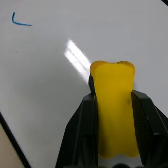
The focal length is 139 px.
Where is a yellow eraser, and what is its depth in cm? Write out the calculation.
Location: (113, 105)
Edge pixels: (112, 62), (117, 154)
Span in pixels = √((117 − 112)² + (154 − 62)²) = 92 px
Real span ≈ 6.3 cm
Distance from the camera = focal length × real span ÷ span in pixels = 139 × 6.3 ÷ 92 = 9.5 cm
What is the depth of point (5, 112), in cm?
11.8
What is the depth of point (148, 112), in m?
0.070
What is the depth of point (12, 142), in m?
0.111
